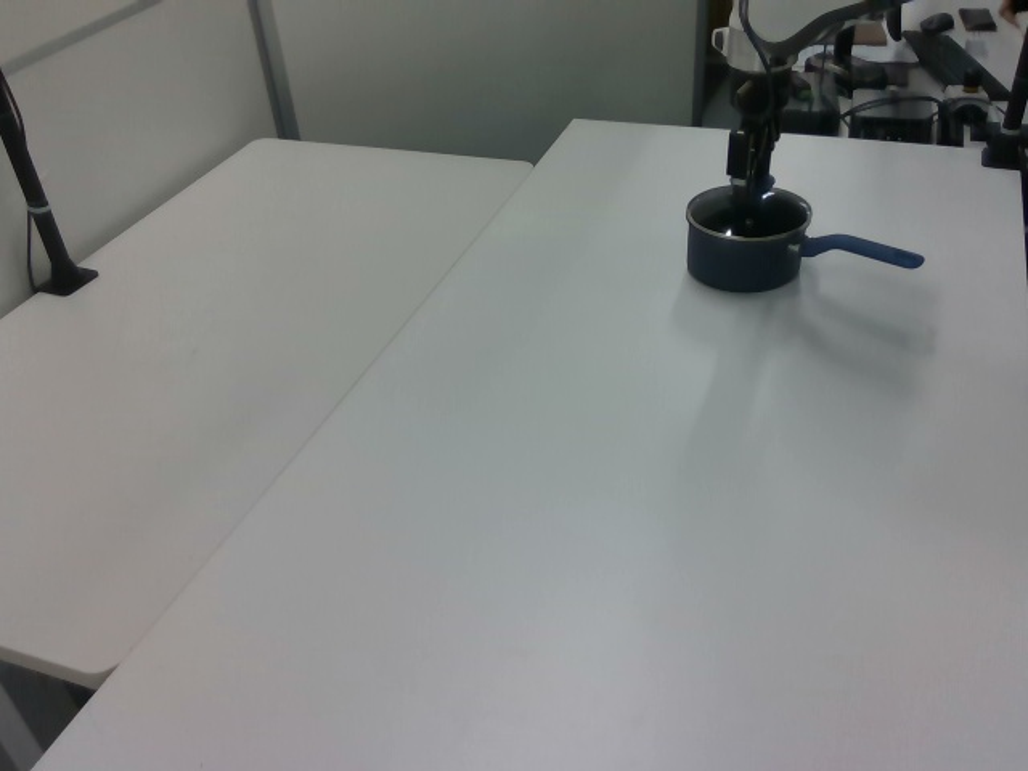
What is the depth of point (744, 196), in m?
1.303
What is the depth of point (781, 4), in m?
1.048
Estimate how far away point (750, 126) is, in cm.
126.0
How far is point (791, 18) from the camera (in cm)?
104.9
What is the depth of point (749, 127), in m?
1.262
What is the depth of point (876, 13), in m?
1.003
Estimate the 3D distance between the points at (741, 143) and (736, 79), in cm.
8.1
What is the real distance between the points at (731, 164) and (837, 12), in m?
0.272
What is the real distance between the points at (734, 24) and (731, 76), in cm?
6.9
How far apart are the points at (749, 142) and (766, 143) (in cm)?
10.4
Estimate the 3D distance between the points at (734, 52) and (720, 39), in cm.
6.0
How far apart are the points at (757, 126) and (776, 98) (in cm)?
4.1
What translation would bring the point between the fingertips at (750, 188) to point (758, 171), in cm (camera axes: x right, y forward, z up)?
1.7, 2.3, 2.9
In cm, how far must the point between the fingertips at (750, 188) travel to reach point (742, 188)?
5.6
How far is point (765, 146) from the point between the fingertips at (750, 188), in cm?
6.1
